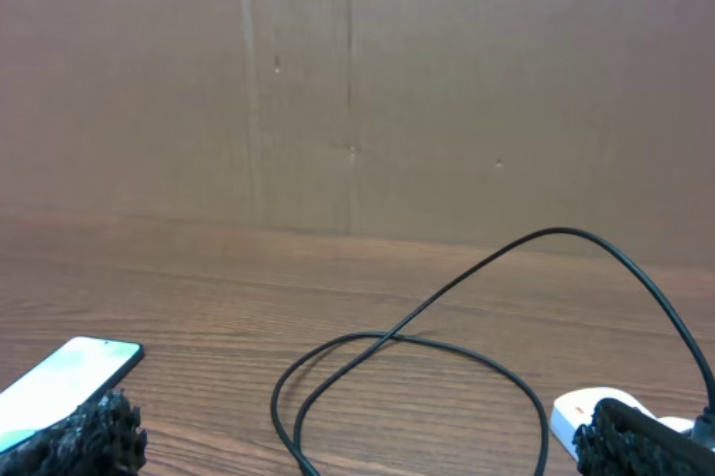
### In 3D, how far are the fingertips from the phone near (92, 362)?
The distance separating the phone near (92, 362) from the fingertips is 38.0 cm.

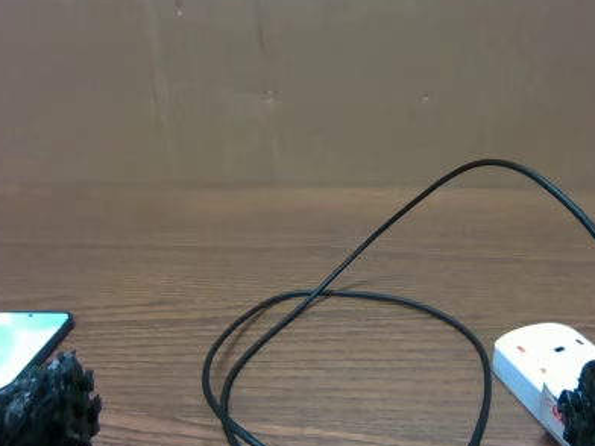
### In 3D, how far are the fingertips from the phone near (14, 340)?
The distance separating the phone near (14, 340) from the fingertips is 39.0 cm.

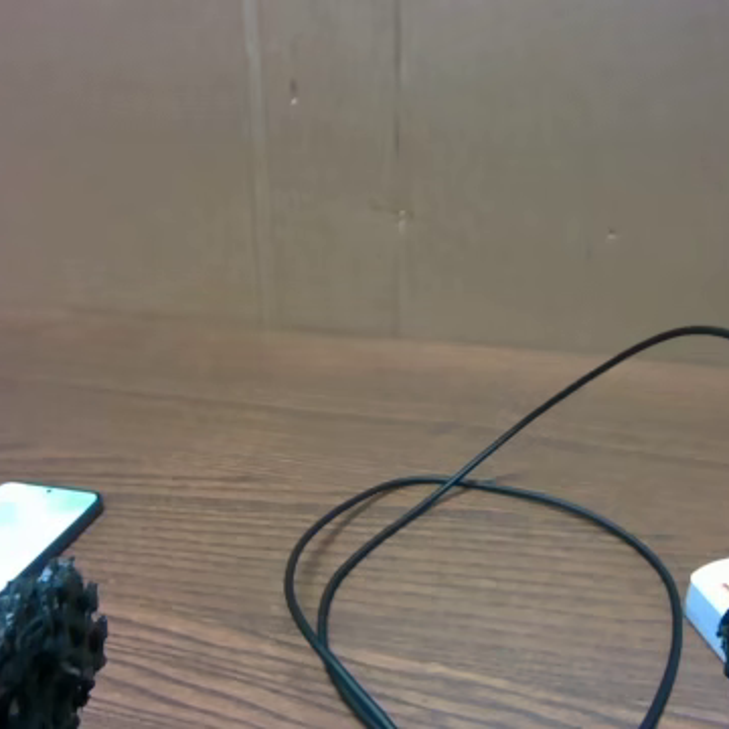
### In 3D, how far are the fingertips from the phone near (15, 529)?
The distance separating the phone near (15, 529) from the fingertips is 37.8 cm.

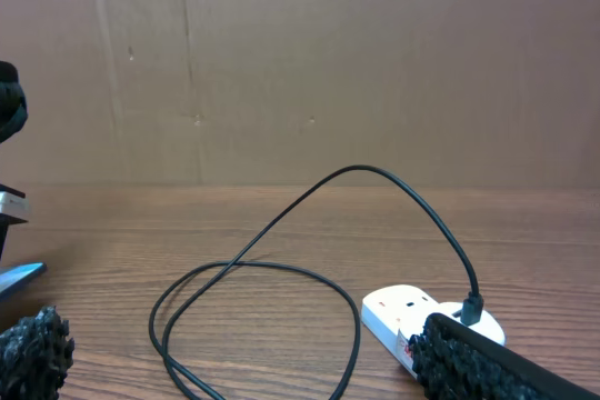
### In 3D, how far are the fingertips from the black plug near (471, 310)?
The distance separating the black plug near (471, 310) from the fingertips is 22.6 cm.

